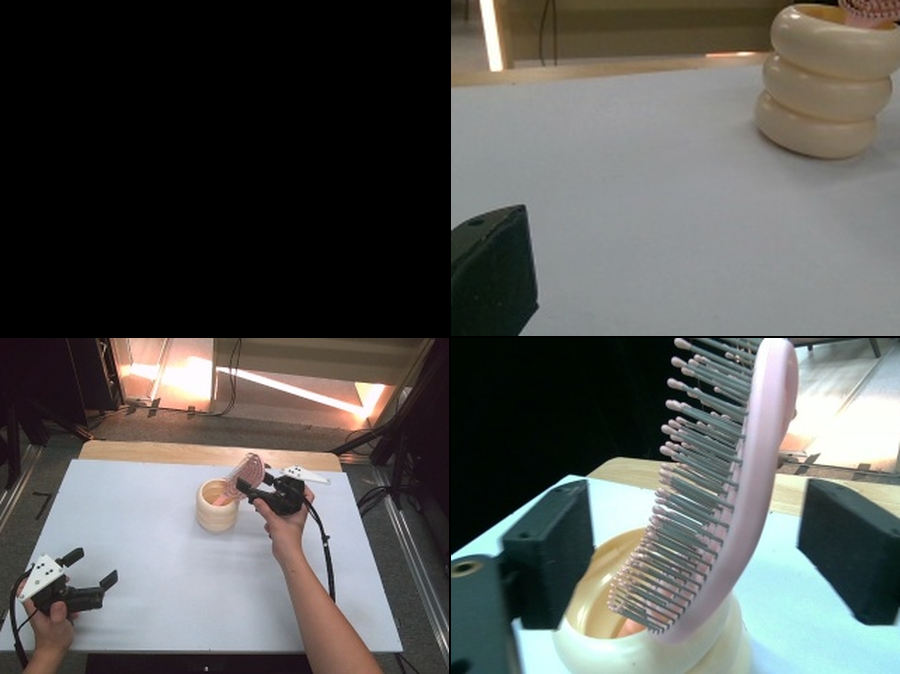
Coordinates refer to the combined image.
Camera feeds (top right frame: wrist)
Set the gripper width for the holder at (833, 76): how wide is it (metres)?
0.098 metres.
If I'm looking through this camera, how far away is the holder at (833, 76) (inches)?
11.7 inches.
